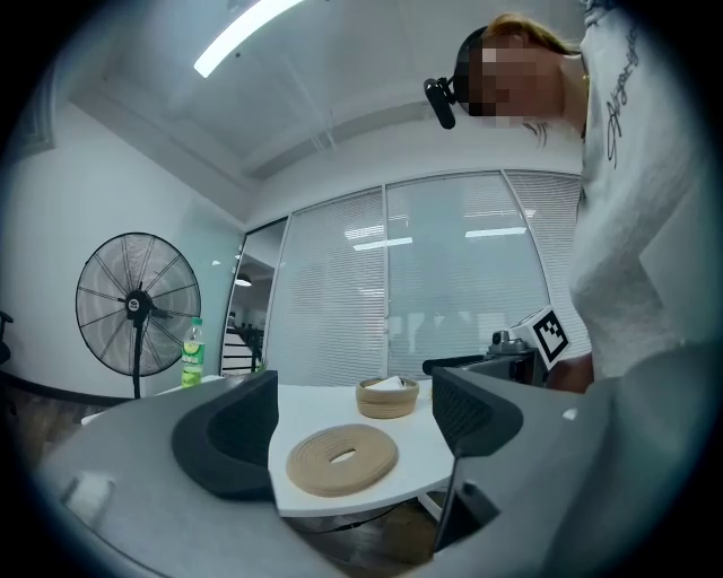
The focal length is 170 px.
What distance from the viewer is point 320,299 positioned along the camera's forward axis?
52.89 inches

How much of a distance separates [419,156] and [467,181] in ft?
1.88

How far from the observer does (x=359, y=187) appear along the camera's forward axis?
1520 millimetres

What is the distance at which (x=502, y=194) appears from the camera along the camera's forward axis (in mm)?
1035

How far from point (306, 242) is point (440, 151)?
163.1 cm

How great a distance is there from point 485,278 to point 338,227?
1.25 m

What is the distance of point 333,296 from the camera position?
1.31m

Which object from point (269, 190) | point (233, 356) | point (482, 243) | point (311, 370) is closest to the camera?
point (482, 243)

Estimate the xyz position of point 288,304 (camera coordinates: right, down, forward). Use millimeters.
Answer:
(-659, 142, 1453)

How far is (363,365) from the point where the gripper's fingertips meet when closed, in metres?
1.07

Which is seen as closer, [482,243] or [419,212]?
[482,243]

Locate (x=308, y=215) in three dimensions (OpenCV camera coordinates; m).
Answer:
(-0.574, -0.796, 1.712)

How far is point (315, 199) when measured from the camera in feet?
5.62

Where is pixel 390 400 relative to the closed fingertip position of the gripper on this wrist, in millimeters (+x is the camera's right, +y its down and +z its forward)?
(72, 264, 319)

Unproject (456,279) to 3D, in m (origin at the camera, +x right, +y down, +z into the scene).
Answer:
(0.612, -0.059, 1.017)

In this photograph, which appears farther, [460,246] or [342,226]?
[342,226]

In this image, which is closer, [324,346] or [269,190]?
[324,346]

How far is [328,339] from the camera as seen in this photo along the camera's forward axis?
122.1cm

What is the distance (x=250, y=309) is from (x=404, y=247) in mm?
1734

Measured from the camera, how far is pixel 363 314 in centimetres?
117.8

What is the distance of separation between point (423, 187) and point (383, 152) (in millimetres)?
759

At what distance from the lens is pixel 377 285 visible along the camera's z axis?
1.20 meters

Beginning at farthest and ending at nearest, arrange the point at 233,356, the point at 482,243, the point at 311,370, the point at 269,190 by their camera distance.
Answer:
the point at 269,190 > the point at 233,356 > the point at 311,370 > the point at 482,243

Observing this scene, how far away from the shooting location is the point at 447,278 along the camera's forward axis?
40.96 inches

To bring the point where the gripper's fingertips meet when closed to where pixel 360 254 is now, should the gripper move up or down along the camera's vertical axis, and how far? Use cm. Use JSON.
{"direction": "up", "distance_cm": 32.2}

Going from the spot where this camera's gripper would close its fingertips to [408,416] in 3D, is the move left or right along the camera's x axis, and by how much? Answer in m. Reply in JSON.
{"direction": "right", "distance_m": 0.131}

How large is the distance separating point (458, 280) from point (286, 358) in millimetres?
1438
